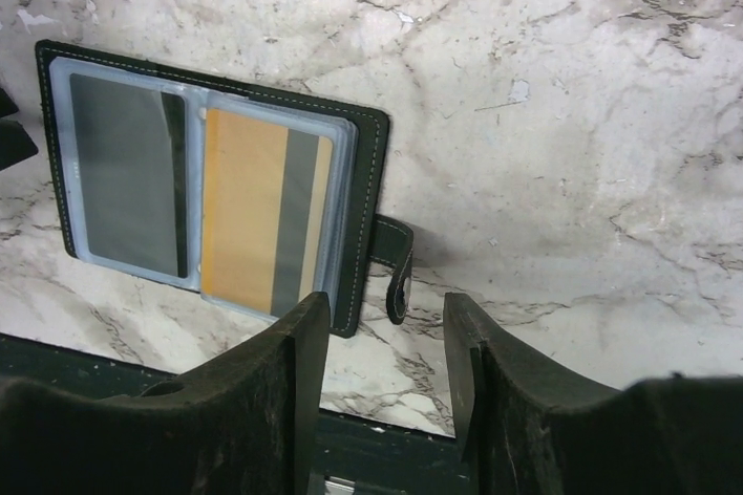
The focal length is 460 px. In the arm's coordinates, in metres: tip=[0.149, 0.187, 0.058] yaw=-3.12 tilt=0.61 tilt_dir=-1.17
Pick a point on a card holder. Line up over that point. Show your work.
Card holder: pixel (217, 172)
Where the gripper would land: (417, 258)
Error right in the image: about -0.082 m
Error up in the image: about 0.035 m
Image right, in the arm's axes = (cos(yaw), sin(yaw)) = (cos(-3.12), sin(-3.12)) = (-1.000, -0.022)
Image up, in the arm's axes = (-sin(yaw), cos(yaw)) = (0.022, -1.000)
Move = error right * image right + error up * image up = -0.082 * (-1.000, -0.022) + 0.035 * (0.022, -1.000) = (0.083, -0.033) m
Goal = tip + move = (0.149, 0.187) + (0.083, -0.033) = (0.232, 0.154) m
Distance to move = sqrt(0.083^2 + (-0.033)^2) = 0.089 m
Lined up before moving (within 0.02 m)? 0.089 >= 0.02, so no
